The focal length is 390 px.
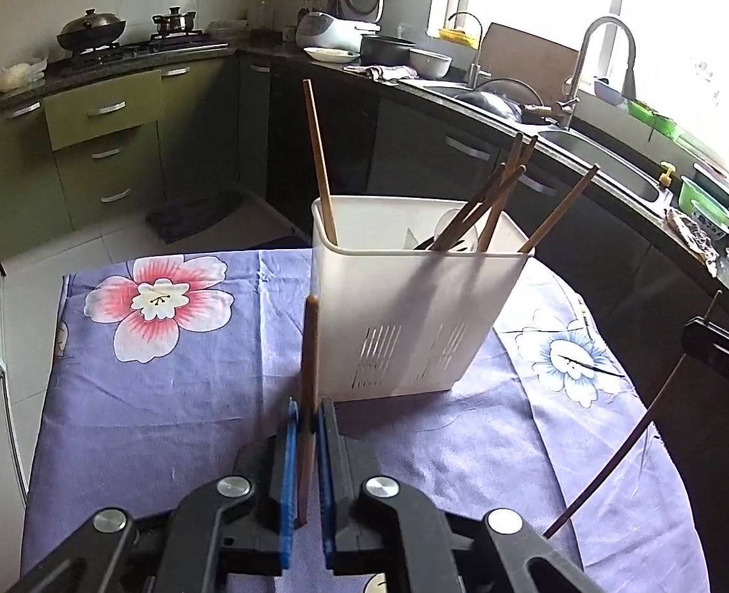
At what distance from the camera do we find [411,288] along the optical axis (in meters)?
0.238

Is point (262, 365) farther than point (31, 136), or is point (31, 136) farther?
point (31, 136)

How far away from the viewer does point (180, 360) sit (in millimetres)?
319

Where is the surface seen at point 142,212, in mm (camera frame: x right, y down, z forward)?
(-1039, -416, 1627)

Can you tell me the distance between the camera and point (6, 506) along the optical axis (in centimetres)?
62.4

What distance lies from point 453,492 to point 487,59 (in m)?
1.442

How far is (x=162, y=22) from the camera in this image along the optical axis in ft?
4.325

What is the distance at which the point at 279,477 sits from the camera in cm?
7.7

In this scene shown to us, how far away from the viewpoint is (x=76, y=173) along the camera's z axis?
4.128 feet

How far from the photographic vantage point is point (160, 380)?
299 mm

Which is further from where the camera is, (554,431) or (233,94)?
(233,94)

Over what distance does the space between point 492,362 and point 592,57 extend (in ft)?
4.290

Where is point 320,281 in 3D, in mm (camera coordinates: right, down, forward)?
(-26, -9, 234)

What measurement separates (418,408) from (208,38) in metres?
2.101

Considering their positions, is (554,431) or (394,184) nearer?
(554,431)

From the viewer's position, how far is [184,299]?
1.237ft

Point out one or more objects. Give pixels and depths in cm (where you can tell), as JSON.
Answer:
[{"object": "brown chopstick", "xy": [309, 357]}, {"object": "table", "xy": [155, 407], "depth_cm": 27.9}, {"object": "white holder", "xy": [409, 305], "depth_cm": 25.0}]

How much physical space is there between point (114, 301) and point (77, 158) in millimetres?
1374
